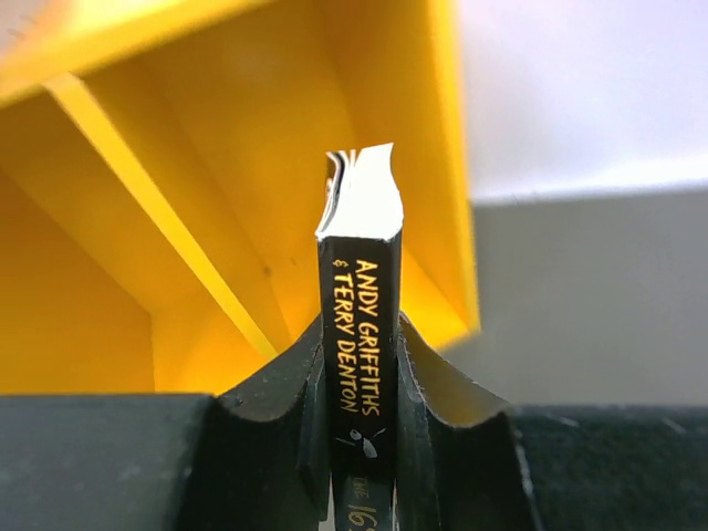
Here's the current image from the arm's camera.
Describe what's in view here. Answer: A book with a black spine is held upright between two dark gripper fingers. Behind it is a blurry yellow-orange box or shelf unit with a divider, and to the right are plain pale and grey surfaces.
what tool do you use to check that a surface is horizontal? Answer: A spirit level
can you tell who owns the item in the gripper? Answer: No, the photo doesn't show who owns it.
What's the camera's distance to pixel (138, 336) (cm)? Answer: around 47.9 cm
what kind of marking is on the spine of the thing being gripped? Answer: Hand-drawn style lettering in a yellowish colour, with the authors' names in capitals.
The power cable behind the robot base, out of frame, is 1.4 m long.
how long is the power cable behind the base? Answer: It's 1.4 m long.
